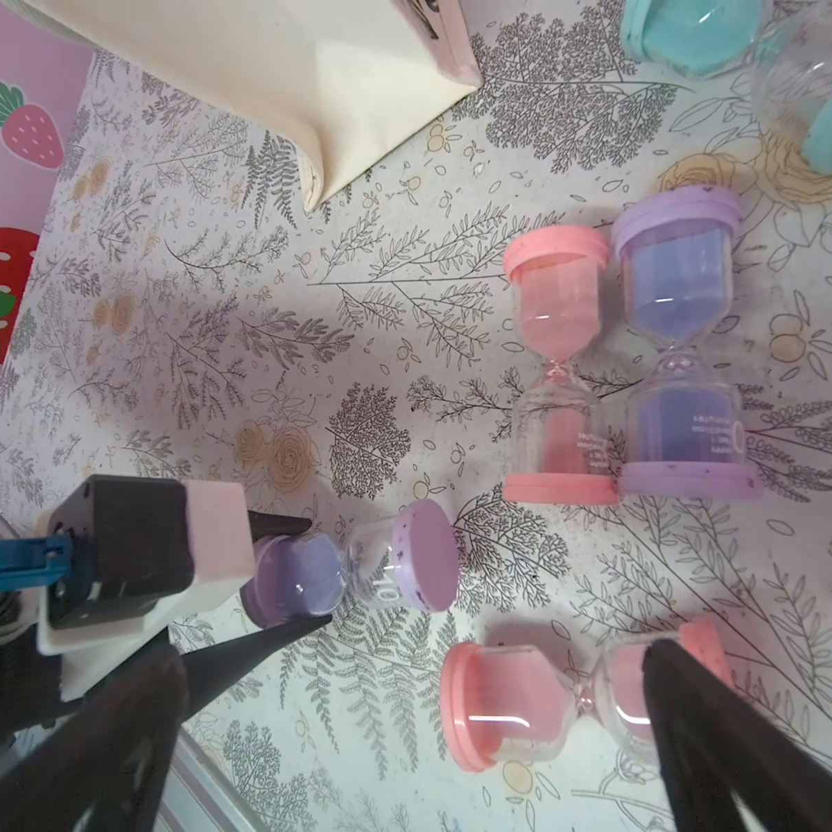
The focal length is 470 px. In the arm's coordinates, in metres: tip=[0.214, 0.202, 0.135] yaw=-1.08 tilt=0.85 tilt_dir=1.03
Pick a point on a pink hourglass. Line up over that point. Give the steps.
Pink hourglass: at (531, 706)
Spot straight below the gripper: (562, 600)
Gap right in the image ≈ -0.007 m
Gap up in the image ≈ -0.032 m
Image right, in the arm's axes = (cos(yaw), sin(yaw)) = (cos(-1.08), sin(-1.08)) = (0.471, -0.882)
Image up, in the arm's axes = (-sin(yaw), cos(yaw)) = (0.882, 0.471)
Move = gap right · image right + gap up · image up = -0.007 · (0.471, -0.882) + (-0.032) · (0.882, 0.471) = (-0.032, -0.009) m
Goal = tip + move = (0.214, 0.202) + (-0.032, -0.009) = (0.182, 0.193) m
Length of the move = √((-0.032)² + (-0.009)²) = 0.033 m
Lined up before the move (within 0.02 m)? 0.033 ≥ 0.02, so no
